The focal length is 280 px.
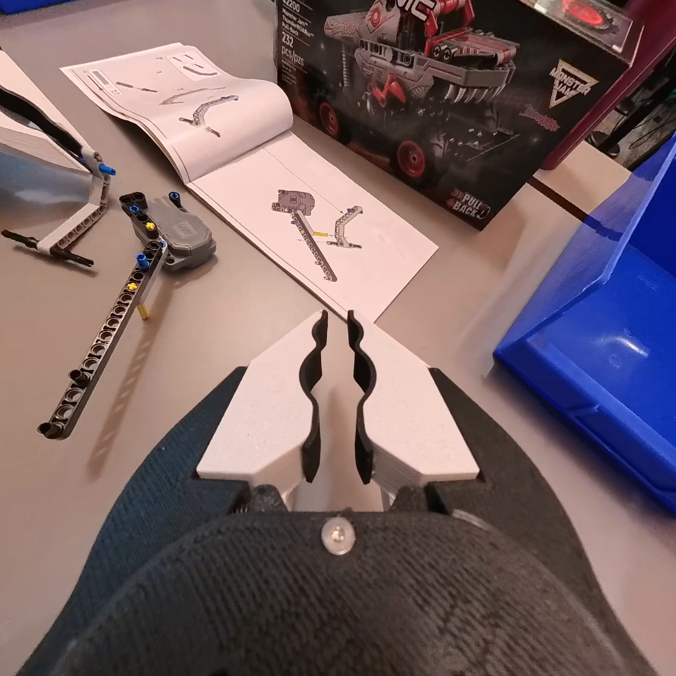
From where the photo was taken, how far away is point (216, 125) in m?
0.239

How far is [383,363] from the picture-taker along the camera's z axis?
0.316 ft

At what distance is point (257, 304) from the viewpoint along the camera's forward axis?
21.7 cm

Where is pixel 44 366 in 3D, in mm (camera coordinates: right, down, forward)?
(-179, 17, 173)

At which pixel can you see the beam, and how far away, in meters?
(73, 230), 0.200 meters

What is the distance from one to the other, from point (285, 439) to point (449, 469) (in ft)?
0.128

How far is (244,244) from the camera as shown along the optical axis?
9.25 inches

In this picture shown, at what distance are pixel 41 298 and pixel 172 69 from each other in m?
0.278

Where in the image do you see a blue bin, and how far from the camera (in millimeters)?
[603,329], 278 millimeters

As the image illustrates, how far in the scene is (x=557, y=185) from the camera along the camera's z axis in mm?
360

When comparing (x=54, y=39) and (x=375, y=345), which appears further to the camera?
(x=54, y=39)

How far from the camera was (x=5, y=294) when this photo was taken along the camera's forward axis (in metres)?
0.184

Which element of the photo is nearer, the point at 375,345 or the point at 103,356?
the point at 375,345

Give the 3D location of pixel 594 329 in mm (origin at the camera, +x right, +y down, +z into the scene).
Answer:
(248, -9, 275)

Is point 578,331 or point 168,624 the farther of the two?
point 578,331

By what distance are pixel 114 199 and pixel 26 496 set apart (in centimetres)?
20.9

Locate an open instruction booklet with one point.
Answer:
(256,183)

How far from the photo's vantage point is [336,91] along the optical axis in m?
0.270

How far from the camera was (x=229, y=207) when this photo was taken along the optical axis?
0.243 metres

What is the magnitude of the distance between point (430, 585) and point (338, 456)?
14.9 cm
